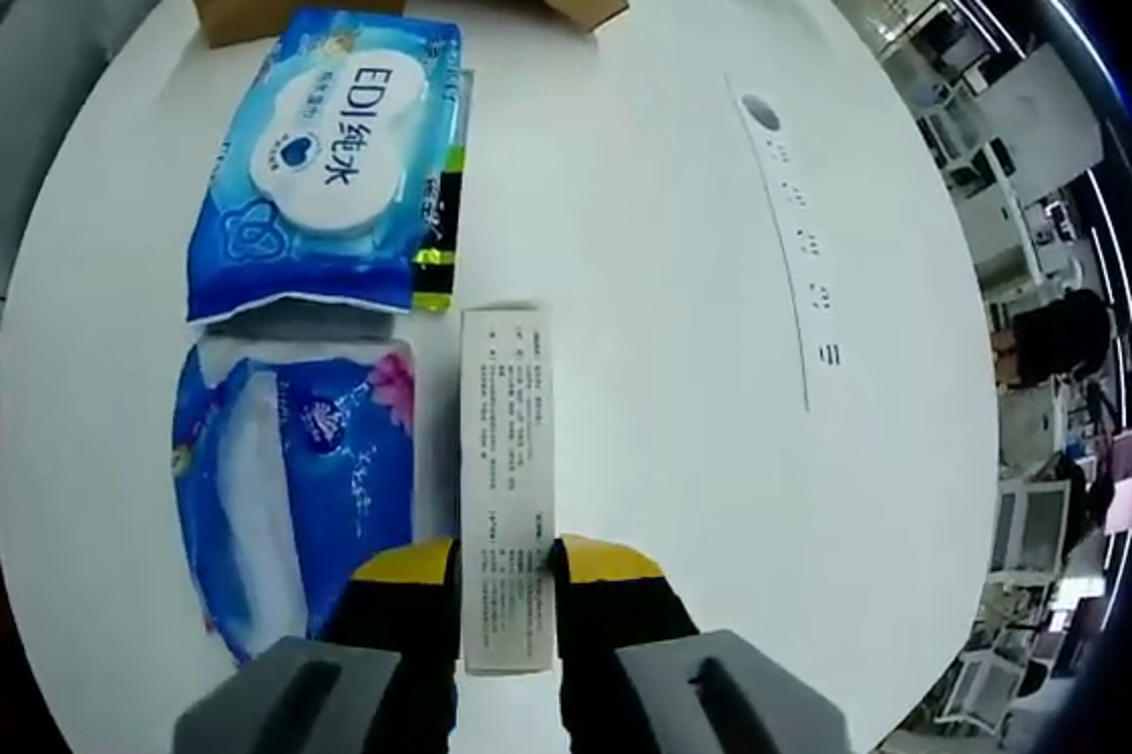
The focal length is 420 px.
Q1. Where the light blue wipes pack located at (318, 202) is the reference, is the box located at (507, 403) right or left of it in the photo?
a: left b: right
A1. b: right

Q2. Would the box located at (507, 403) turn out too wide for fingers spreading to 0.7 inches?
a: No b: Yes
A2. b: Yes

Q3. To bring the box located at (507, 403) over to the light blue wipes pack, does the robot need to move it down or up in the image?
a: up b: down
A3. a: up

